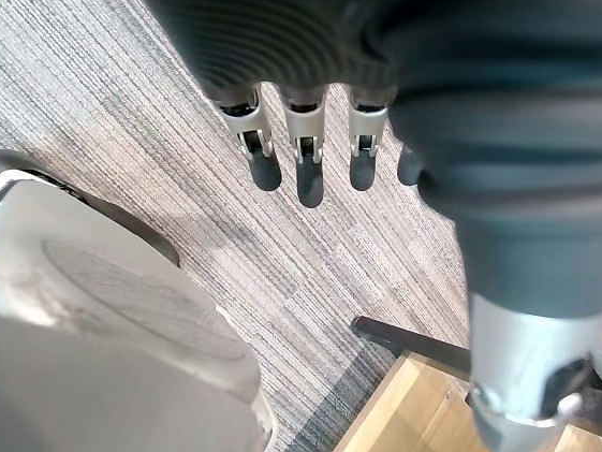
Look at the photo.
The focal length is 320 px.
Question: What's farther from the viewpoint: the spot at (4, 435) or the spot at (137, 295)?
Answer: The spot at (137, 295).

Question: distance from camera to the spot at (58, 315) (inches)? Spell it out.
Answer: Four inches.

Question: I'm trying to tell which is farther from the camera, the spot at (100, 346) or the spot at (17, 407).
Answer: The spot at (100, 346).

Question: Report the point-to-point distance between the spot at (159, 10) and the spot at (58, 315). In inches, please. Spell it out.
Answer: Three inches.

